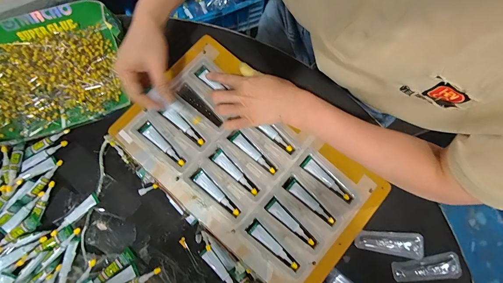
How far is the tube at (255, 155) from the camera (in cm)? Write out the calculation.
Endpoints: (231, 134), (276, 170)
Real size ~ 8.9 cm
Size in the image = sqrt((276 - 231)**2 + (170 - 134)**2) = 58 px
Focal length ~ 280 px
Distance from the camera = focal length * real size / size in the image = 280 * 8.9 / 58 = 43.0 cm
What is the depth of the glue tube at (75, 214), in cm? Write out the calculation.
Endpoints: (57, 230), (97, 196)
Real size ~ 8.2 cm
Size in the image = sqrt((97 - 57)**2 + (230 - 196)**2) = 52 px
Distance from the camera = focal length * real size / size in the image = 280 * 8.2 / 52 = 44.2 cm
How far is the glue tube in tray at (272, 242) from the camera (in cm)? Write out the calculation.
Endpoints: (250, 224), (296, 270)
Real size ~ 9.4 cm
Size in the image = sqrt((296 - 250)**2 + (270 - 224)**2) = 65 px
Distance from the camera = focal length * real size / size in the image = 280 * 9.4 / 65 = 40.5 cm
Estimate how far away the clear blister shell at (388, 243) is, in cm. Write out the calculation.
Endpoints: (354, 243), (424, 246)
Real size ~ 10.9 cm
Size in the image = sqrt((424 - 354)**2 + (246 - 243)**2) = 70 px
Distance from the camera = focal length * real size / size in the image = 280 * 10.9 / 70 = 43.6 cm
